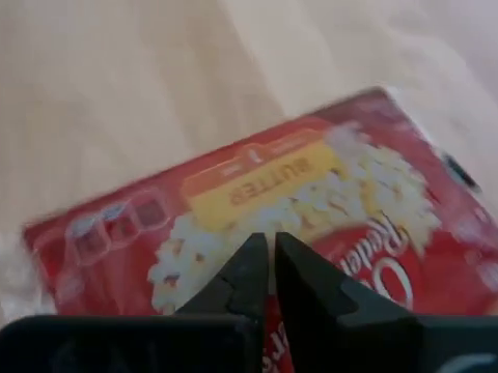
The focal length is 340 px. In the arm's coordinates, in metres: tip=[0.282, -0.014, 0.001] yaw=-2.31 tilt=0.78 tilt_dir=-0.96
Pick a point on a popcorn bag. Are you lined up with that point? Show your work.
Popcorn bag: at (285, 217)
Where the gripper would land, going straight down: (254, 256)
Offset right in the image ~ 0.007 m
Offset up in the image ~ 0.010 m
Image right, in the arm's axes = (cos(yaw), sin(yaw)) = (cos(-2.31), sin(-2.31)) = (-0.674, -0.739)
Image up, in the arm's axes = (-sin(yaw), cos(yaw)) = (0.739, -0.674)
Move = offset right * image right + offset up * image up = 0.007 * (-0.674, -0.739) + 0.010 * (0.739, -0.674) = (0.003, -0.012) m
New position = tip + move = (0.282, -0.014) + (0.003, -0.012) = (0.285, -0.026) m
Length of the move = sqrt(0.003**2 + (-0.012)**2) = 0.012 m
Lined up (within 0.02 m)? 0.012 < 0.02, so yes
